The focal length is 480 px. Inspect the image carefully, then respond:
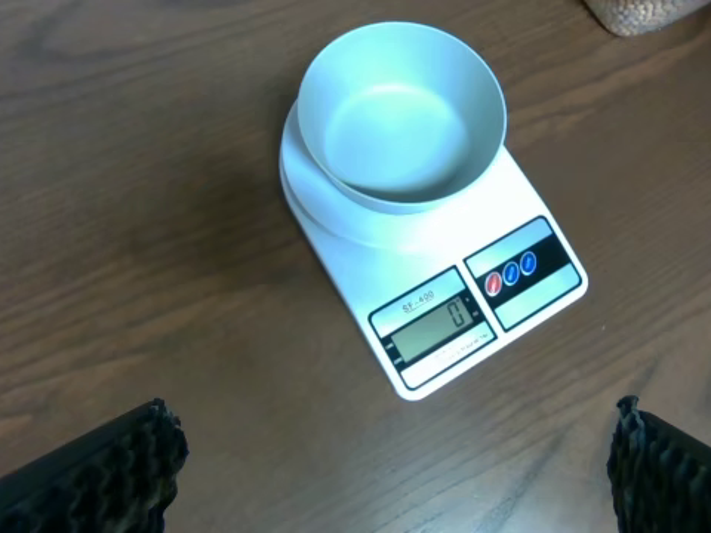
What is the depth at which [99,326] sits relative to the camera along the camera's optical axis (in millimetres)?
323

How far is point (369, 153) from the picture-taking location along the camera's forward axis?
312mm

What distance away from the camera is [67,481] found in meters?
0.07

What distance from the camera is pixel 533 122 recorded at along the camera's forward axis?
1.200 ft

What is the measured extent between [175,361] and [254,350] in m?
0.05

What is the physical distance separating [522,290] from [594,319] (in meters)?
0.06

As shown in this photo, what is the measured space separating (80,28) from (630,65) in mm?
439

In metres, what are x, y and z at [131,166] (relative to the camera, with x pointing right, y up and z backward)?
(-0.157, 0.070, -0.353)

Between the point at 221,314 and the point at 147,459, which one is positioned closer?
the point at 147,459

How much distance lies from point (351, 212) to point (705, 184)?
0.935 feet

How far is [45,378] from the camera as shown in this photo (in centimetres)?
31.4

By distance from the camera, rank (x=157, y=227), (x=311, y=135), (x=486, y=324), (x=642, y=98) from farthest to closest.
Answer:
1. (x=642, y=98)
2. (x=157, y=227)
3. (x=486, y=324)
4. (x=311, y=135)

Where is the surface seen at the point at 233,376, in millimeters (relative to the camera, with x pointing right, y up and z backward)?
(-77, -70, -314)

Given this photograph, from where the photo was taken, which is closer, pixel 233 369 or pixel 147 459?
pixel 147 459

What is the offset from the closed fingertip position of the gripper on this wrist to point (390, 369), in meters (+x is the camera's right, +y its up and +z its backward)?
(0.014, -0.030, -0.203)

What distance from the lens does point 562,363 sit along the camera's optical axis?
315mm

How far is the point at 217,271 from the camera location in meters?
0.33

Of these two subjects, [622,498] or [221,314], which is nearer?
[622,498]

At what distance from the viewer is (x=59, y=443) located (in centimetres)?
30.3

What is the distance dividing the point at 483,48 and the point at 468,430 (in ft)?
0.97

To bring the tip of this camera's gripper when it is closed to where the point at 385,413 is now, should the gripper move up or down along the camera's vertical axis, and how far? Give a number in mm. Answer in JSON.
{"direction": "down", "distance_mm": 61}

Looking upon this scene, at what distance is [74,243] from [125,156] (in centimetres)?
7.0

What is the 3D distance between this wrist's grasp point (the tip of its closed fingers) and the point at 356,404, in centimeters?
22.1

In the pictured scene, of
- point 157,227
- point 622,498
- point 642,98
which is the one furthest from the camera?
point 642,98

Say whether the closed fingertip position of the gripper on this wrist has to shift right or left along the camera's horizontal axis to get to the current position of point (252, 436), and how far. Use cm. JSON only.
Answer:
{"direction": "left", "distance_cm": 7.1}

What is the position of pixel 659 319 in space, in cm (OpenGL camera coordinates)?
(21.8, -3.8, -32.4)

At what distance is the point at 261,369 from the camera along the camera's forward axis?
315 mm
